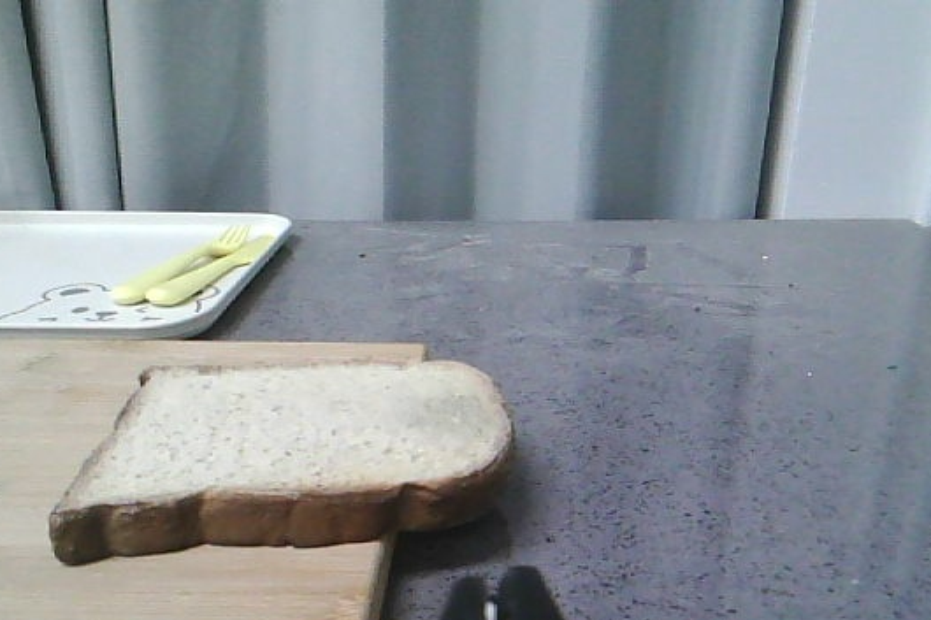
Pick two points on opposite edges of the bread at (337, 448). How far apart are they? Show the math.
Real size ≈ 13.6 cm
Endpoints: (82, 468), (511, 436)
Size in the image = sqrt((511 - 82)^2 + (468 - 436)^2) = 430 px
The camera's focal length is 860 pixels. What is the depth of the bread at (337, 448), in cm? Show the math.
Depth = focal length * real size / size in the image = 860 * 13.6 / 430 = 27.2 cm
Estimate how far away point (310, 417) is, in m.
0.305
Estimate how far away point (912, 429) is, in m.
0.375
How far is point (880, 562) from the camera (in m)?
0.284
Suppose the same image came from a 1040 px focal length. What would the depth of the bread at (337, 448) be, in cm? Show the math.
Depth = focal length * real size / size in the image = 1040 * 13.6 / 430 = 32.9 cm
